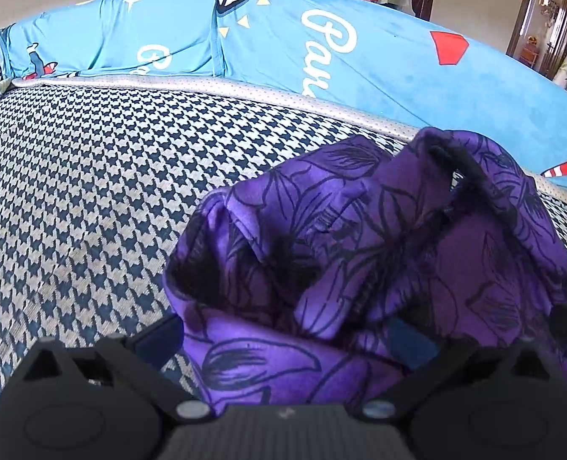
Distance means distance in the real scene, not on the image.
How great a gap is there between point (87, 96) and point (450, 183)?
552 millimetres

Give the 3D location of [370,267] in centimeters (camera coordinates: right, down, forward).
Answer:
(4.1, 1.7, 14.4)

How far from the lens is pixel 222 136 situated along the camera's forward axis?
0.354m

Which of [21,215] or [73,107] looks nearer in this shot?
[21,215]

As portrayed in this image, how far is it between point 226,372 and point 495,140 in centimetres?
46.6

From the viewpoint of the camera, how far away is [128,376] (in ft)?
0.221

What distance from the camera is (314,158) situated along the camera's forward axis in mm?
227

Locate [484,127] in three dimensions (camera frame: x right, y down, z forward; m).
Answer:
(0.293, -0.155, 0.377)

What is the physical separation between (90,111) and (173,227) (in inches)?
11.91

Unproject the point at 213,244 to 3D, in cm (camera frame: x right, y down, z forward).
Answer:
(-4.7, 1.0, 20.9)

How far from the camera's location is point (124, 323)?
197mm

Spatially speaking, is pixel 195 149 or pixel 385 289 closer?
pixel 385 289

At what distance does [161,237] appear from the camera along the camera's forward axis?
0.256 m

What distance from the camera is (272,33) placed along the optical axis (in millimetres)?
393

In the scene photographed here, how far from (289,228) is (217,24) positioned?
0.375 m

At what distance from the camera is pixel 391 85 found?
1.286ft

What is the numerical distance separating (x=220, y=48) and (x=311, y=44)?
13.8 cm

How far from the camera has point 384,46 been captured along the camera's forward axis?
36.8 centimetres

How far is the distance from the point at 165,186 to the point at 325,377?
24.0 centimetres

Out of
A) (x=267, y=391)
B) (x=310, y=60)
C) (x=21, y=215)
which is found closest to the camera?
(x=267, y=391)

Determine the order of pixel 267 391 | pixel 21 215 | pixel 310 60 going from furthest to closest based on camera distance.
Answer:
pixel 310 60 → pixel 21 215 → pixel 267 391

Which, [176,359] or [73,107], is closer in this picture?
[176,359]

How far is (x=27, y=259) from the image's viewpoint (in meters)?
0.220
